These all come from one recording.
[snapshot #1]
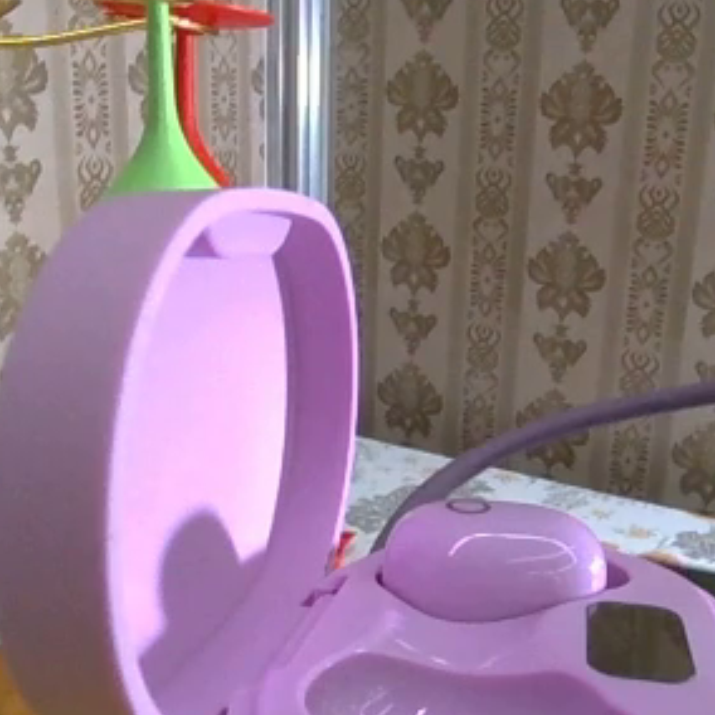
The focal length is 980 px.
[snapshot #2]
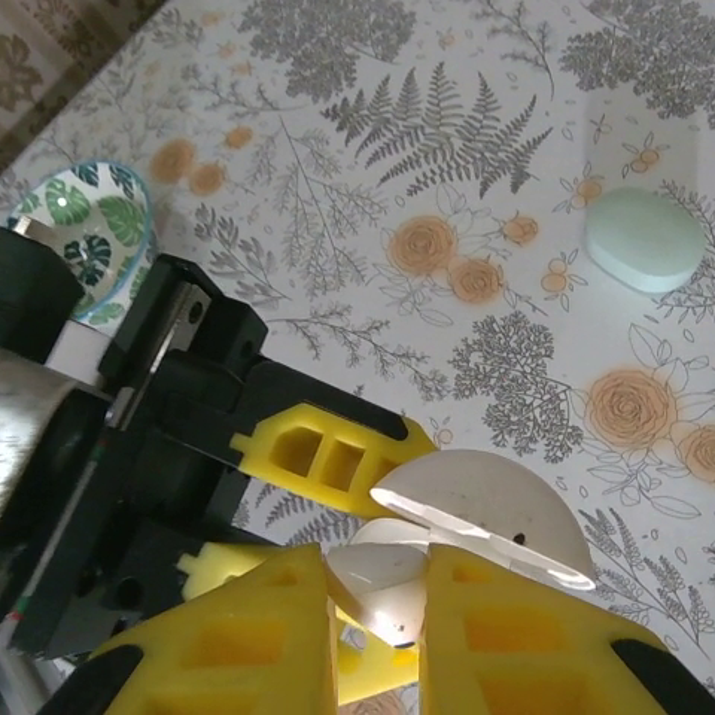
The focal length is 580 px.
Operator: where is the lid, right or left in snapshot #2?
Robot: right
